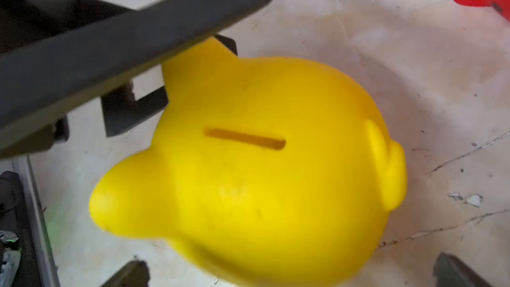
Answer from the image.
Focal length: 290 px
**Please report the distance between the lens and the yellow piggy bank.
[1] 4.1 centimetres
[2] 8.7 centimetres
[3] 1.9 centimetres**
2

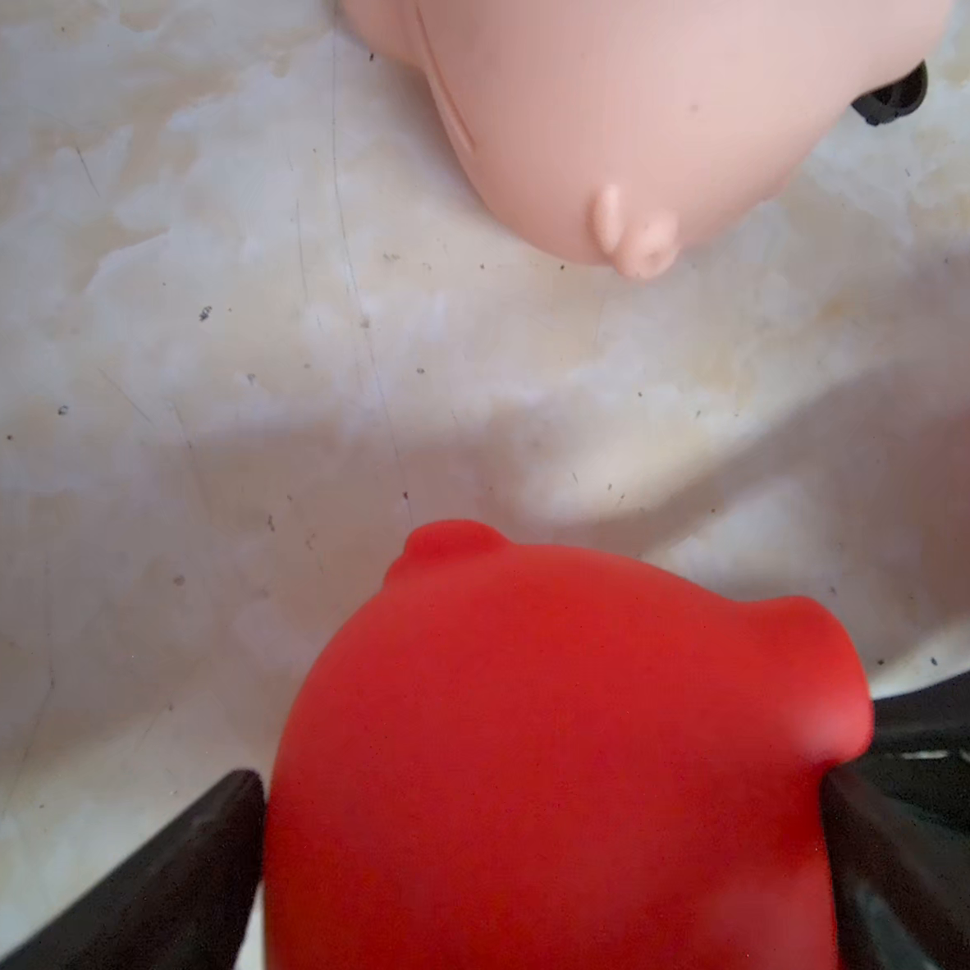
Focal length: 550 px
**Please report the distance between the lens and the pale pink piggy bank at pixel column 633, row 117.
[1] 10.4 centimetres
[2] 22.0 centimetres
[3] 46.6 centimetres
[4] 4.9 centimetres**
1

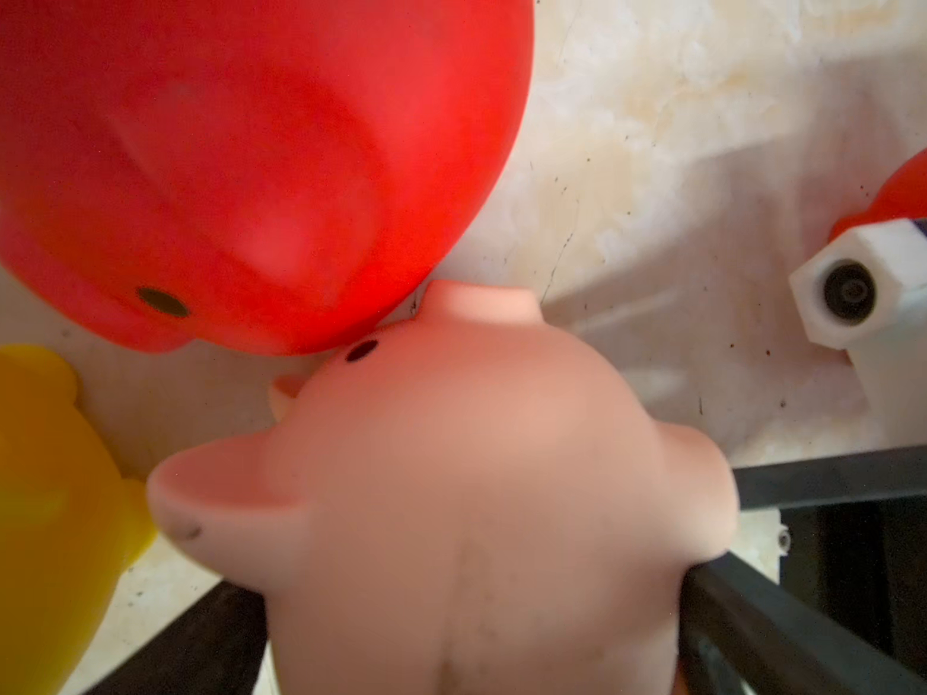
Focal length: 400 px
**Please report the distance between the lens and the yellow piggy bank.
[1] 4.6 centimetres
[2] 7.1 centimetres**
2

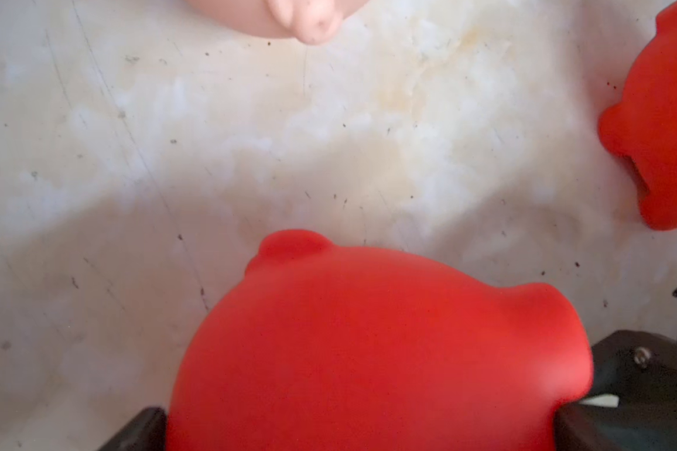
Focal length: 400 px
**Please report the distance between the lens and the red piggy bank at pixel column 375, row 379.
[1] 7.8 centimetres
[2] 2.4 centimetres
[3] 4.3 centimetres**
1

